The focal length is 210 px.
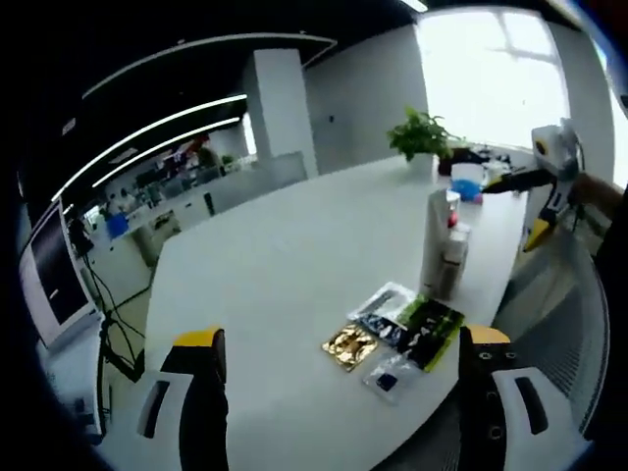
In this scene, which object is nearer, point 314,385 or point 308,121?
point 314,385

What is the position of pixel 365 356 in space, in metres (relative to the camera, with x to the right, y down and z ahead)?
(0.043, 0.161, 0.258)

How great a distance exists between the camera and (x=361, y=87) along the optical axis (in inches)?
88.01

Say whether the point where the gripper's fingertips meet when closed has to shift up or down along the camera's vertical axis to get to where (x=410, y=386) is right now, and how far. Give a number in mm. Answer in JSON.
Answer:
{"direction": "down", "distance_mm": 132}

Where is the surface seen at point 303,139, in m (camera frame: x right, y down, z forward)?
(-0.439, -1.437, 2.670)

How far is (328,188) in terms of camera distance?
100.7cm

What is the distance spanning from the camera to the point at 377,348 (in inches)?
10.45

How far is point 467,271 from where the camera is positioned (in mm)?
360

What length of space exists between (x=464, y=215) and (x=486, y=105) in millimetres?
1942

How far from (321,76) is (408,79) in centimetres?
146.6

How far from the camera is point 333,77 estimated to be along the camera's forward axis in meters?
2.39

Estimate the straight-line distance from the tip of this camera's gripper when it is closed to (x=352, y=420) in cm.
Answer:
17.1

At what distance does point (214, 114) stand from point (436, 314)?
218.59 inches

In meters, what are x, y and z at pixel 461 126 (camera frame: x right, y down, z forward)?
(1.385, -1.260, 1.701)

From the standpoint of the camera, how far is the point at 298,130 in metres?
2.56

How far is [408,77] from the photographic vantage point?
1764 mm

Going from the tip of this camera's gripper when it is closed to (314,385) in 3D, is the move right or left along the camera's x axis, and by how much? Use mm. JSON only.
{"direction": "left", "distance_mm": 24}

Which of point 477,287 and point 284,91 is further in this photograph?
point 284,91

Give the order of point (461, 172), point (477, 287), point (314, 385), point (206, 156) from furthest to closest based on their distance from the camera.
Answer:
1. point (206, 156)
2. point (461, 172)
3. point (477, 287)
4. point (314, 385)

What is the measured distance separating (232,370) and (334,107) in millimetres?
3310

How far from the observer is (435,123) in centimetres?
87.1

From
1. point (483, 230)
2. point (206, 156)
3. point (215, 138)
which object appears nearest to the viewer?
point (483, 230)

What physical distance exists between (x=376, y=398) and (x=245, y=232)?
671mm

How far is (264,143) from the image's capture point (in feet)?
8.11

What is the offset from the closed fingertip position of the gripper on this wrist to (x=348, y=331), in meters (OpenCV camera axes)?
(0.024, 0.088, 0.177)

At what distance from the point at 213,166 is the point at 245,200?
2.81 m
